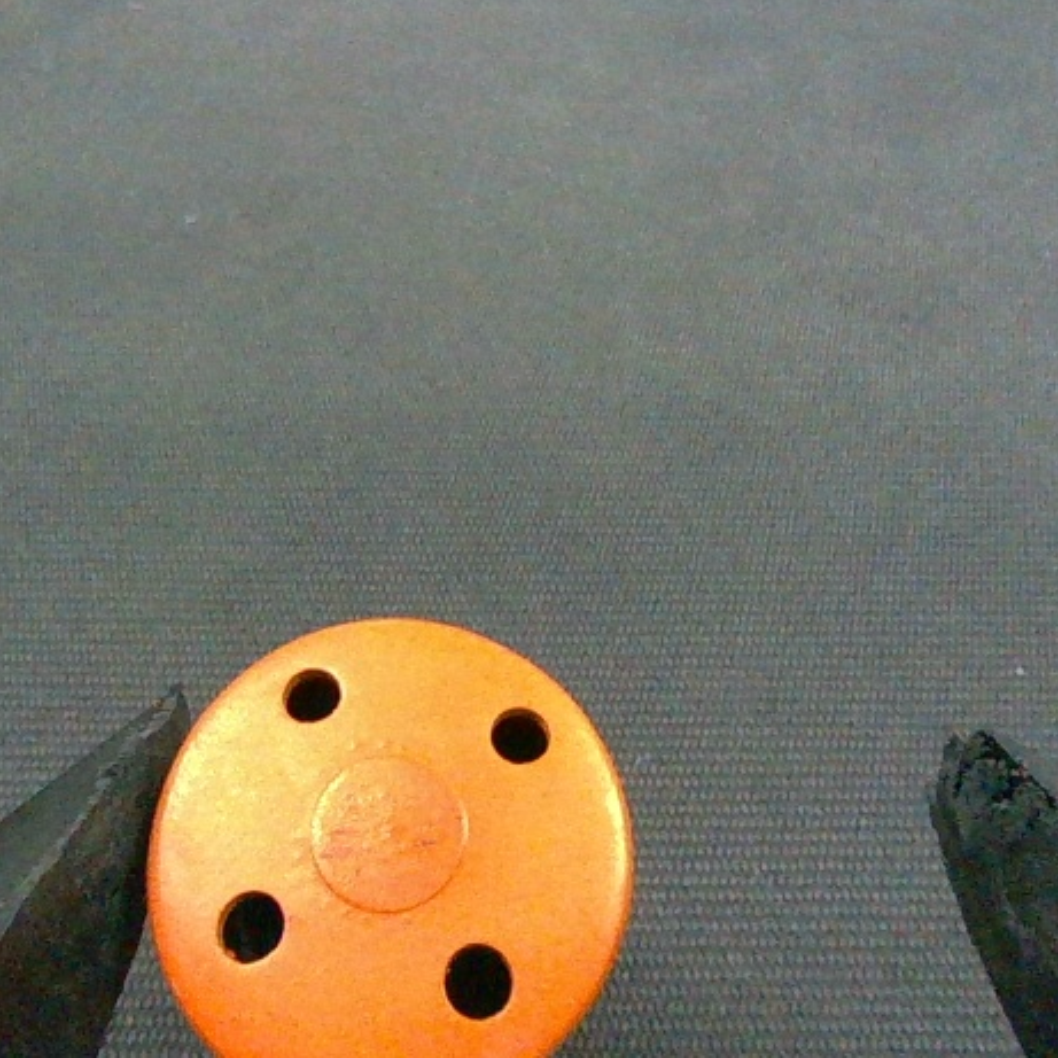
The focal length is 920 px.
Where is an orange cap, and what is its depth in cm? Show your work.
Position in the image: (393, 873)
Opposite edges: (152, 838), (629, 838)
Span in pixels = 629 - 152 = 477 px
Real span ≈ 4.2 cm
Distance = focal length * real span / span in pixels = 920 * 4.2 / 477 = 8.1 cm
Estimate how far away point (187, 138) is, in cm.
30.3
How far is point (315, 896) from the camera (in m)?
0.078
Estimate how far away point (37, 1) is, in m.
0.367
